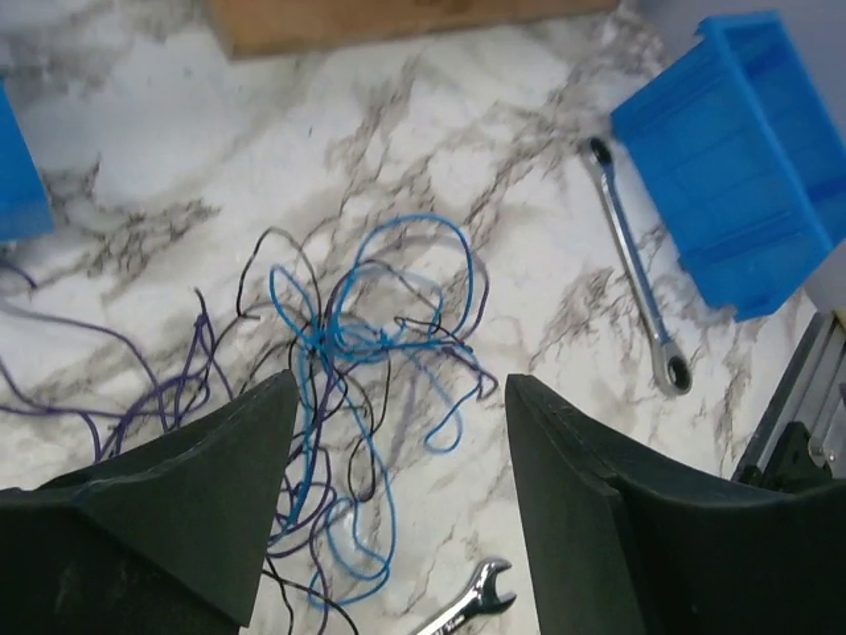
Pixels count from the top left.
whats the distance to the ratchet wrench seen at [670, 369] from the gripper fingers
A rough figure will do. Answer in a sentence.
The separation between the fingertips and the ratchet wrench seen at [670, 369] measures 35 centimeters.
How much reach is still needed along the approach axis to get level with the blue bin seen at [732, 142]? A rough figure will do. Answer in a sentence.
The blue bin seen at [732, 142] lies ahead of the gripper tips, along the gripper axis, by 30 centimeters.
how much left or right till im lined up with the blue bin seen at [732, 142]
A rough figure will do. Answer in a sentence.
The sideways correction needed to align the end effector with the blue bin seen at [732, 142] is 25 centimeters right.
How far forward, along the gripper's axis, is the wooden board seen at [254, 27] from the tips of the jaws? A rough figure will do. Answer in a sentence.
The forward offset of the wooden board seen at [254, 27] from the gripper's fingertips along the tool axis is 24 centimeters.
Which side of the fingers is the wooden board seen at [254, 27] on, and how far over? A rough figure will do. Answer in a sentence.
Centering the tool tip on the wooden board seen at [254, 27] calls for a sideways translation of 9 centimeters left.
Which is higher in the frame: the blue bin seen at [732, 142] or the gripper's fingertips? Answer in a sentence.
In the frame, the blue bin seen at [732, 142] appears higher than the gripper's fingertips.
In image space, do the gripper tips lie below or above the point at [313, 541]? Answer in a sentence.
In the frame, the gripper tips are above the point at [313, 541].
